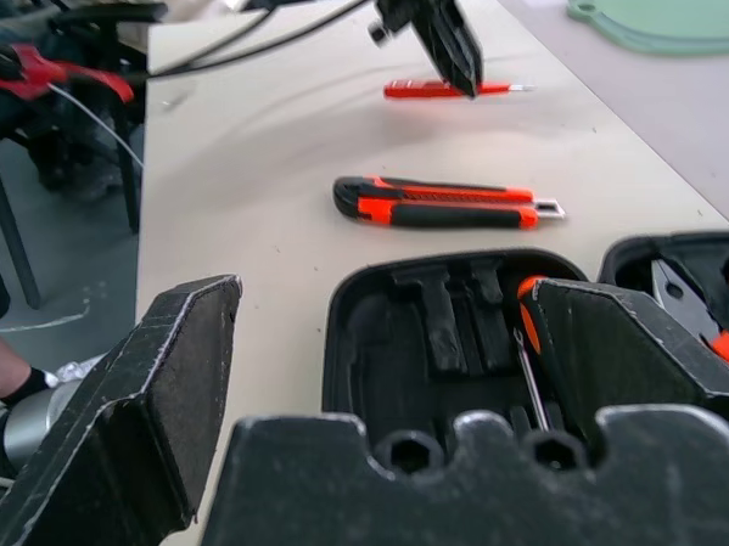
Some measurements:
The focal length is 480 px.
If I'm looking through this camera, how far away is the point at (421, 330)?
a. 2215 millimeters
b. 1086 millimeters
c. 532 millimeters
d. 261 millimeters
d. 261 millimeters

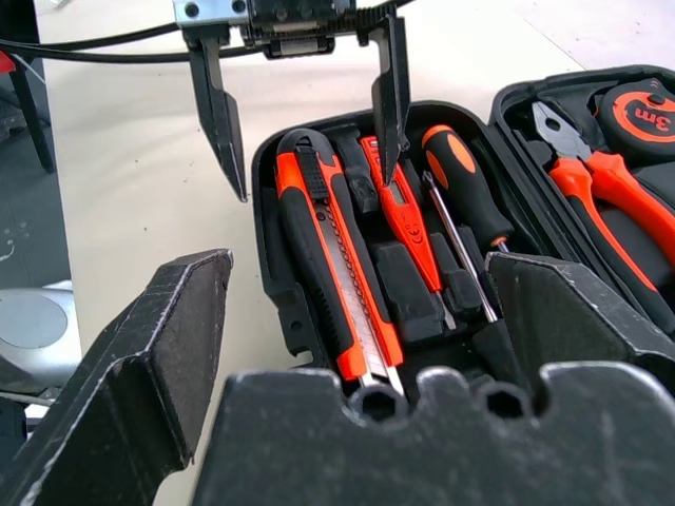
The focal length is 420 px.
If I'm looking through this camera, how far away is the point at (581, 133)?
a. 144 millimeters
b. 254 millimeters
b. 254 millimeters

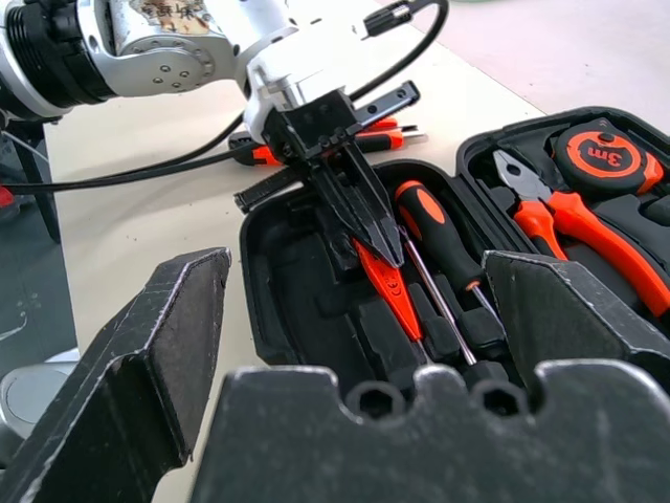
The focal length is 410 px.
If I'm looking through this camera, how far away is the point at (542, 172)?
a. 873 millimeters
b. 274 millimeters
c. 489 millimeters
b. 274 millimeters

